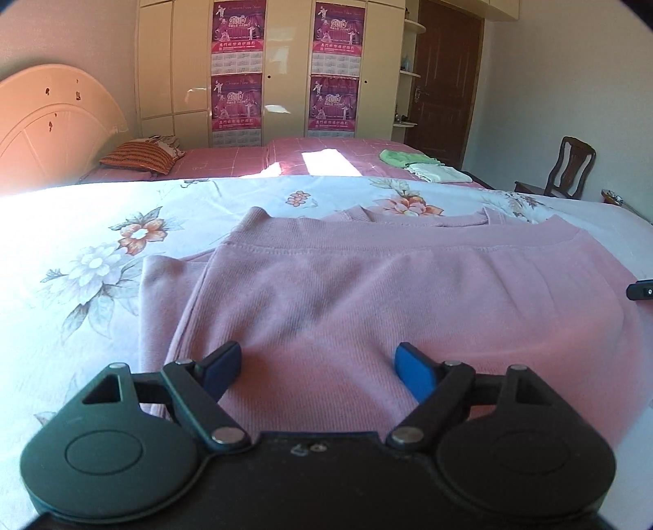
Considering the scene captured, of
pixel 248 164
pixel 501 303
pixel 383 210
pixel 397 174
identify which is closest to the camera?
pixel 501 303

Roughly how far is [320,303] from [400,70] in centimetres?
259.5

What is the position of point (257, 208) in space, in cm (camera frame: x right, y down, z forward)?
(-5.5, -6.1, 26.1)

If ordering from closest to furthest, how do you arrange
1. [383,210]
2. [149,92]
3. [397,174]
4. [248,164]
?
[383,210], [397,174], [248,164], [149,92]

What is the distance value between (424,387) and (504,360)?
2.93 inches

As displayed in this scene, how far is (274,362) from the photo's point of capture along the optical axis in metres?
0.153

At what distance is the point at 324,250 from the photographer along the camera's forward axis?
23.7cm

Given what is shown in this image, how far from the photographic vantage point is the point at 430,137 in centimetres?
283.3

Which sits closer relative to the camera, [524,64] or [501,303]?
[501,303]

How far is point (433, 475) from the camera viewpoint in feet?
0.155

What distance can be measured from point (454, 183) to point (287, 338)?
50.68 inches

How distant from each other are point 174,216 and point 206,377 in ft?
0.756

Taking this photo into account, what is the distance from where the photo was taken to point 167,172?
131.9cm

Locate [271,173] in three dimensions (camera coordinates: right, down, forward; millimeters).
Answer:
(-201, -435, 1221)

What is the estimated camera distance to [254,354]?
0.511 ft

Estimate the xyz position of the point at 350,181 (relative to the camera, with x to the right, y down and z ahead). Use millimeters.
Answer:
(40, -123, 377)

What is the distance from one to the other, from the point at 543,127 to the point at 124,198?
3055mm

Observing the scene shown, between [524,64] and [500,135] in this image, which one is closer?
[524,64]

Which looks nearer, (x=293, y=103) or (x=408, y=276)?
(x=408, y=276)

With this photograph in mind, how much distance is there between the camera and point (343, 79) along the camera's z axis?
6.518 feet

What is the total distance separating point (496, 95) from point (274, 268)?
3484mm

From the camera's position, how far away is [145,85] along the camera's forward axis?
1.637 meters

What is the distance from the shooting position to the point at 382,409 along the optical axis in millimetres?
134
